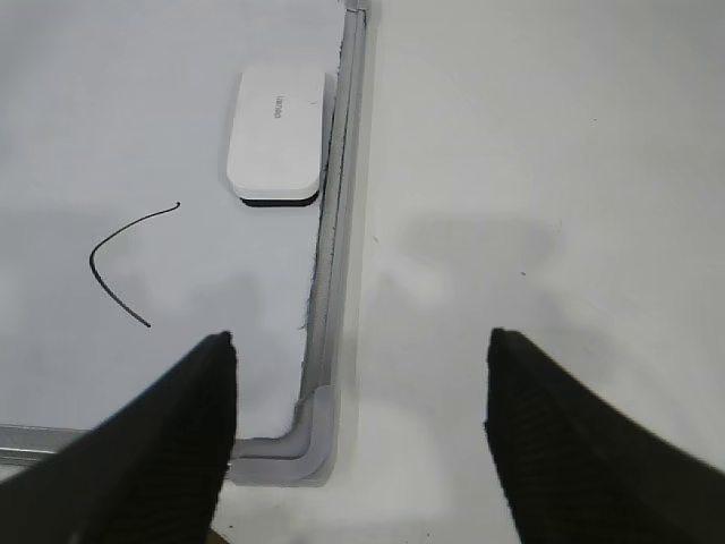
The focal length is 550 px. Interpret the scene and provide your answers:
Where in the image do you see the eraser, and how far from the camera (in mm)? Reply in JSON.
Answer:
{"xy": [276, 134], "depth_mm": 370}

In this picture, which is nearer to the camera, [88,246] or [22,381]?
[22,381]

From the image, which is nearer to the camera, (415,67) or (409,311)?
(409,311)

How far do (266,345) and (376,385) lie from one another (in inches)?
2.58

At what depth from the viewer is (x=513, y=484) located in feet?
0.343

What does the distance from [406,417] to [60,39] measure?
0.421 m

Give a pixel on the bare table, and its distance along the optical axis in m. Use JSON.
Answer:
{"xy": [544, 169], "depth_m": 0.409}

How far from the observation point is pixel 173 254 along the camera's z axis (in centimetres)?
34.6

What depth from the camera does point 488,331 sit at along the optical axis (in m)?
0.332

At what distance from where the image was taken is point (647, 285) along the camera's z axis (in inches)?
13.90

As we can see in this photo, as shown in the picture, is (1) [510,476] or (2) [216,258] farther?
(2) [216,258]

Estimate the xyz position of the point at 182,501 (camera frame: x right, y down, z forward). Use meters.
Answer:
(-0.029, 0.040, 0.089)

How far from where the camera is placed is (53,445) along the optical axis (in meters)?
0.279

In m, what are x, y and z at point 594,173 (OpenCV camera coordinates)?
(0.167, -0.056, 0.407)

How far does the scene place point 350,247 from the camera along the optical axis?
364 millimetres

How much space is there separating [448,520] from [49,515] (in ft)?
0.813

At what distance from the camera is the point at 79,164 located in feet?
1.273

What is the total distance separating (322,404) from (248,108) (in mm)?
212

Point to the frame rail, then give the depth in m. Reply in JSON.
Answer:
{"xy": [334, 227], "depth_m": 0.363}

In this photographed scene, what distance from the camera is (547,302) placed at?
34.4cm
